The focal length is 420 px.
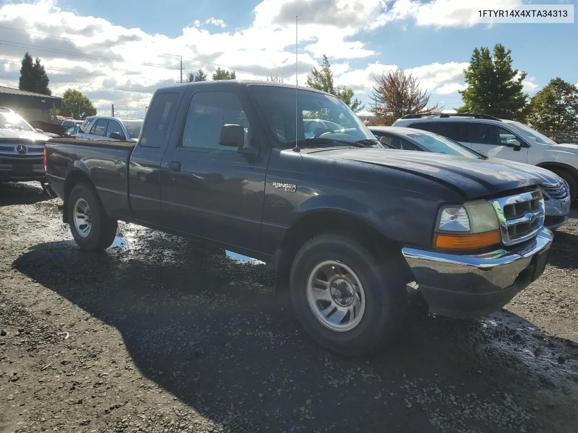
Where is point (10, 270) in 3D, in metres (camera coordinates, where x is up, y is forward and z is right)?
(-0.61, 4.69, -3.14)

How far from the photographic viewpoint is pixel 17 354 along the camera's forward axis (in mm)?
2969

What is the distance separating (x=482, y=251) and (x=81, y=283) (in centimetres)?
385

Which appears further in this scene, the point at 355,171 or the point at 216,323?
the point at 216,323

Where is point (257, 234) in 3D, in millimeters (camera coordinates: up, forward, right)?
(-151, 3432, -259)

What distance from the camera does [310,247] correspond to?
3.04 meters

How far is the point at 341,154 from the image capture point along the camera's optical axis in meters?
3.23

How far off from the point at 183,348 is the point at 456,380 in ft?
6.29

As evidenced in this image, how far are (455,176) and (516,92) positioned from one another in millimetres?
41609

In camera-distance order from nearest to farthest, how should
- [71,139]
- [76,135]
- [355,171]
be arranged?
1. [355,171]
2. [71,139]
3. [76,135]

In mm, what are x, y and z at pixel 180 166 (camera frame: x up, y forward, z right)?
(479, 3959, -1033)

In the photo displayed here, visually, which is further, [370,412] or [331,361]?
[331,361]

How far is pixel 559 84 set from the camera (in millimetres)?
38469

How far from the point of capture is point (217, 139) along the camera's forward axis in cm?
385

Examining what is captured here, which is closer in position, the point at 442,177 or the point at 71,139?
the point at 442,177

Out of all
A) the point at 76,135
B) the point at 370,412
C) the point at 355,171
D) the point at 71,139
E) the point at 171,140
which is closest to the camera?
the point at 370,412

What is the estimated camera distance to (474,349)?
3.13 metres

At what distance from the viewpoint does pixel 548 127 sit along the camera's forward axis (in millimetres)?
38656

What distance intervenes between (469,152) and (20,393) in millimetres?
6761

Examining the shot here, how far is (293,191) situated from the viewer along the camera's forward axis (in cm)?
312

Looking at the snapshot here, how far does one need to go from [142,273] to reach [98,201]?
1155 mm

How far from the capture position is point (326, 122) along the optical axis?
3969mm

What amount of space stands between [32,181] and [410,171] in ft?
42.4
